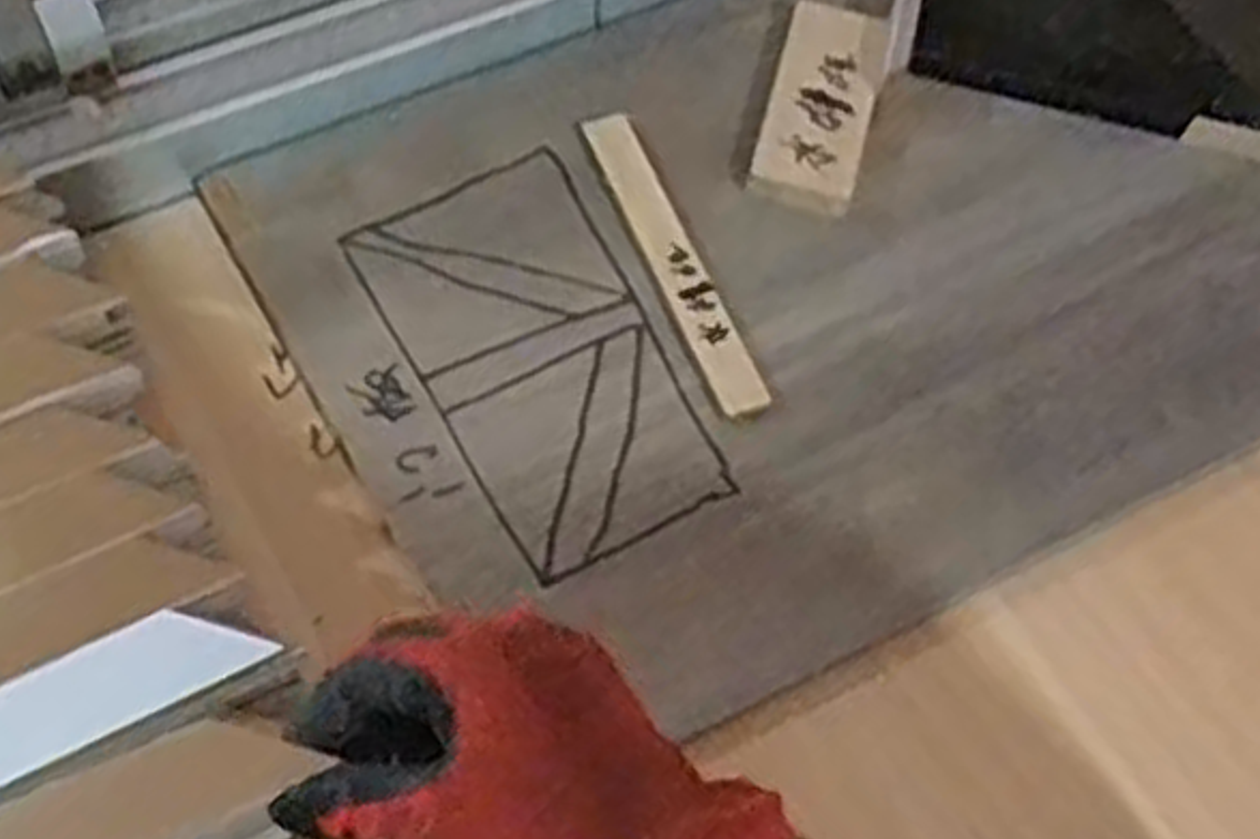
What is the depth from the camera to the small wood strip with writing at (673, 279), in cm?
70.8
